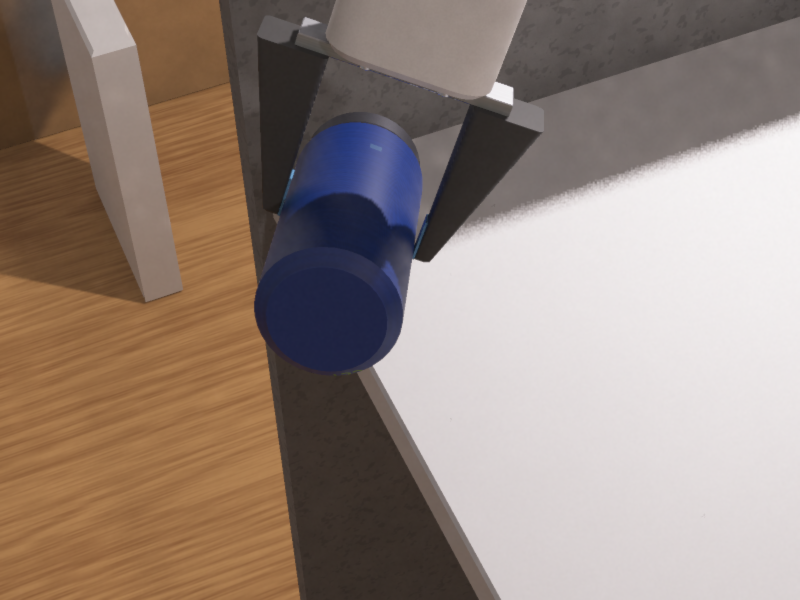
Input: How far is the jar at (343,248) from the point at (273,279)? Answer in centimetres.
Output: ~3.1 centimetres
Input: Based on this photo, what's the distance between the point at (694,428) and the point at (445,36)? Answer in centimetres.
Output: ~26.3 centimetres
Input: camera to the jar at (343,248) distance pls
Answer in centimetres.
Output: ~61.2 centimetres
